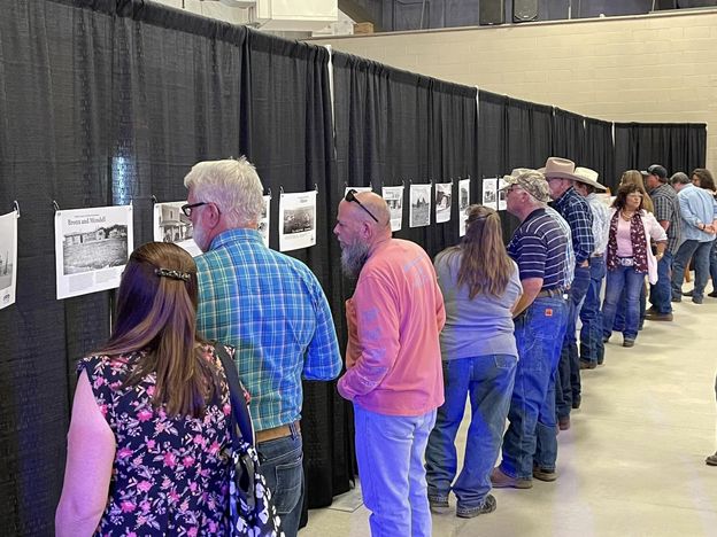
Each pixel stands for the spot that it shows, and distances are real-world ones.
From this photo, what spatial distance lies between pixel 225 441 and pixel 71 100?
119 cm

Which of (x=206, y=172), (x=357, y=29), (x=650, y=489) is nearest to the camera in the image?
(x=206, y=172)

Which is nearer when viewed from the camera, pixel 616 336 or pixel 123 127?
pixel 123 127

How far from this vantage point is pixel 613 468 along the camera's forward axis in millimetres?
4491

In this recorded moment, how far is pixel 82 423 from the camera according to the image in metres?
1.57

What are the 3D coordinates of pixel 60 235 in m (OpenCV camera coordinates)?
(-0.84, -0.09, 2.34)

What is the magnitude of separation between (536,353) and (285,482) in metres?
2.09

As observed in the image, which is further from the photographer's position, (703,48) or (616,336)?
(703,48)

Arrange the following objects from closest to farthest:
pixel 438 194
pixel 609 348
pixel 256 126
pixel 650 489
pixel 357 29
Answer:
pixel 256 126, pixel 650 489, pixel 438 194, pixel 609 348, pixel 357 29

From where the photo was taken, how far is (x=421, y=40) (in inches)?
488

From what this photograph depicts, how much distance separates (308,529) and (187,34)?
213 cm

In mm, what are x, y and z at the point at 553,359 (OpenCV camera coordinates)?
(966, 453, 4109)

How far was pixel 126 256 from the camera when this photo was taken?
2602mm

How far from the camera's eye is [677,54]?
11380 millimetres

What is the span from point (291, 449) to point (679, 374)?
505 centimetres

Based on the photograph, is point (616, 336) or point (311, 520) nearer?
point (311, 520)

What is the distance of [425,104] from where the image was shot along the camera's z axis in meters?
5.04

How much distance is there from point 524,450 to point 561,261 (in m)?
0.98

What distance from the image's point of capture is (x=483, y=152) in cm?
621

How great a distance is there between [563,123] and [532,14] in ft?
12.4

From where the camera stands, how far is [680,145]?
1158 centimetres

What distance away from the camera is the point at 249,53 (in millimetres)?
3276

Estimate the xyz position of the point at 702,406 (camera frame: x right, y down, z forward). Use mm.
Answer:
(2333, 939, 5616)
